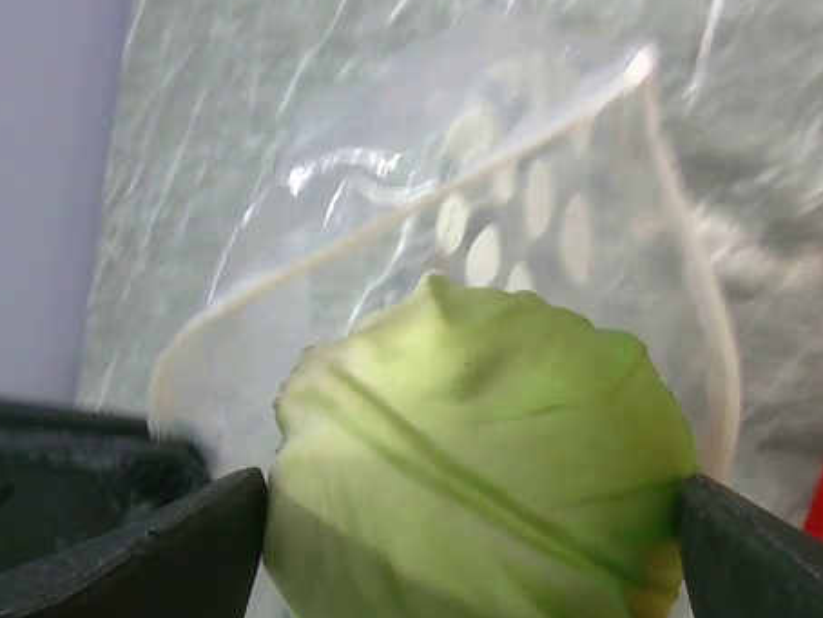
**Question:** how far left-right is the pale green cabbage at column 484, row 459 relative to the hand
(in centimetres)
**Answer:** Right: 0.4cm.

